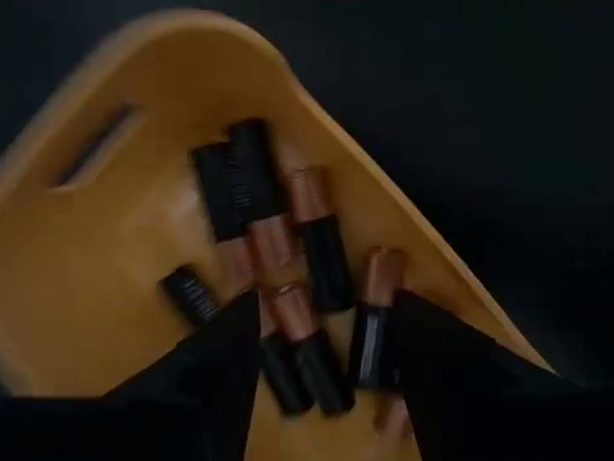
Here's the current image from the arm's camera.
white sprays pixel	no white sprays in this image
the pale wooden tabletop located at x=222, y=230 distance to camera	pale wooden tabletop not visible
